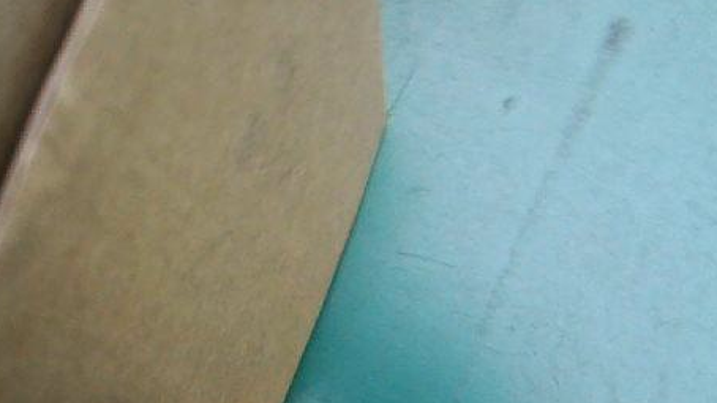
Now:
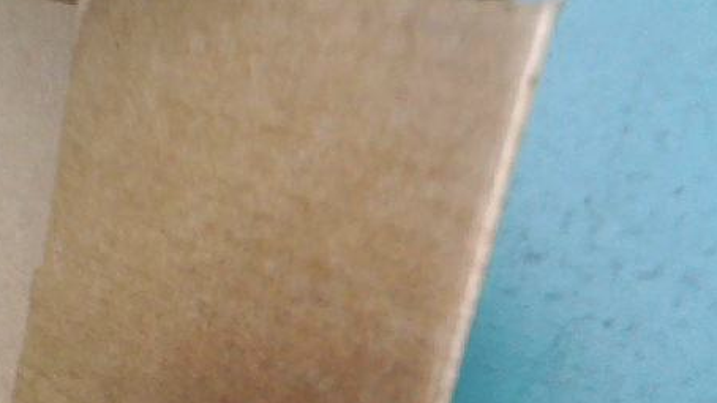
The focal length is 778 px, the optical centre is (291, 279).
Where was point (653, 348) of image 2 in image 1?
out of view
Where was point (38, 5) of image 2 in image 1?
out of view
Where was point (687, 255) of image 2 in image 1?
out of view
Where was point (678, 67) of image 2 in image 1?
out of view
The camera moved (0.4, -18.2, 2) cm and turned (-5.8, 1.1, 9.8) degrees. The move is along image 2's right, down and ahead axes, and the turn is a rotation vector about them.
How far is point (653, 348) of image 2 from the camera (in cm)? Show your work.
Same point in image 1: out of view, so can't triangulate
Depth by eye ≈ 20.5 cm
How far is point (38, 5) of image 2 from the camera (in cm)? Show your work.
Same point in image 1: out of view, so can't triangulate
Depth by eye ≈ 21.4 cm
